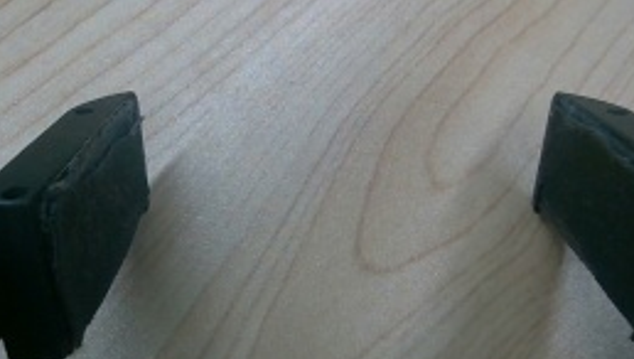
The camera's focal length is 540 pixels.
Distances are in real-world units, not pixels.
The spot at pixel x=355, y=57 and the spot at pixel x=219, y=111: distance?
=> I'd say 0.032m.
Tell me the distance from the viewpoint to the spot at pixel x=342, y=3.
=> That's 0.121m.
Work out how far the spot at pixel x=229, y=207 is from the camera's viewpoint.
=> The camera is 0.102m from the spot at pixel x=229, y=207.
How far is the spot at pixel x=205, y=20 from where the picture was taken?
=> That's 0.117m.
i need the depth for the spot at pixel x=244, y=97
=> The spot at pixel x=244, y=97 sits about 0.111m away.
